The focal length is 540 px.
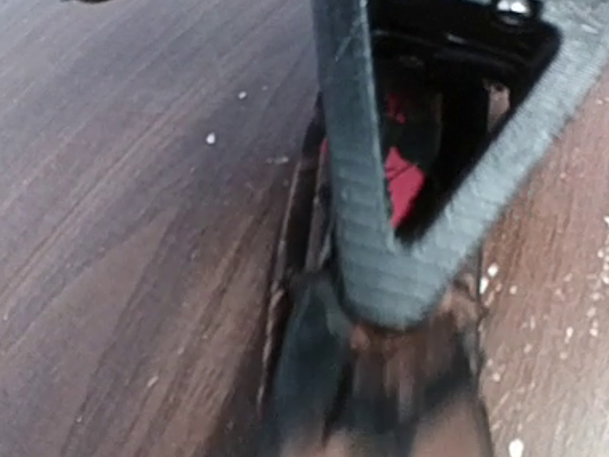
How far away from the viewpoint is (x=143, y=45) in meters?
0.203

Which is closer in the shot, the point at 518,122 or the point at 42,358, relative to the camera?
the point at 518,122

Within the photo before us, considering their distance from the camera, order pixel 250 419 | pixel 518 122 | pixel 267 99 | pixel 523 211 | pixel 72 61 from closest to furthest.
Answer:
pixel 518 122 < pixel 250 419 < pixel 523 211 < pixel 267 99 < pixel 72 61

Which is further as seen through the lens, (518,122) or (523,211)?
(523,211)

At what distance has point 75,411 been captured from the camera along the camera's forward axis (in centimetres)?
11.4

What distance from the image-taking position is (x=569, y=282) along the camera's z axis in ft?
0.392

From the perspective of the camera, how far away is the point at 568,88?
0.084m

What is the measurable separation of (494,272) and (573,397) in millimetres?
36

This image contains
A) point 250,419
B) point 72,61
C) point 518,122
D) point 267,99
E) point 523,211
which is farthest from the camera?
point 72,61

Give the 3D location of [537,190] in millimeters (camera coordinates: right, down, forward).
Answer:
(64, -10, 138)

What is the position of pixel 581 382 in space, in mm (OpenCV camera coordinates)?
(60, 35, 104)

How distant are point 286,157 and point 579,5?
9.3cm

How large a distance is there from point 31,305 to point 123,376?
37 mm

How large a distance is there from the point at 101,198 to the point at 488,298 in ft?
0.367

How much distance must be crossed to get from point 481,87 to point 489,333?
56 millimetres

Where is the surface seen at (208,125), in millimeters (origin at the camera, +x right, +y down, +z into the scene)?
(-31, -32, 167)

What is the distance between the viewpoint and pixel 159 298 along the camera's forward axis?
0.131 metres

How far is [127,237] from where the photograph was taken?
144mm

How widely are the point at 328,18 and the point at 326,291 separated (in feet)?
0.165

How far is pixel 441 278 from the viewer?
9.4 cm

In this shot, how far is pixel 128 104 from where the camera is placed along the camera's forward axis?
18.0 centimetres

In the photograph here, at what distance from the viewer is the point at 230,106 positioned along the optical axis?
172 mm

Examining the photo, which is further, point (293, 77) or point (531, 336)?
point (293, 77)
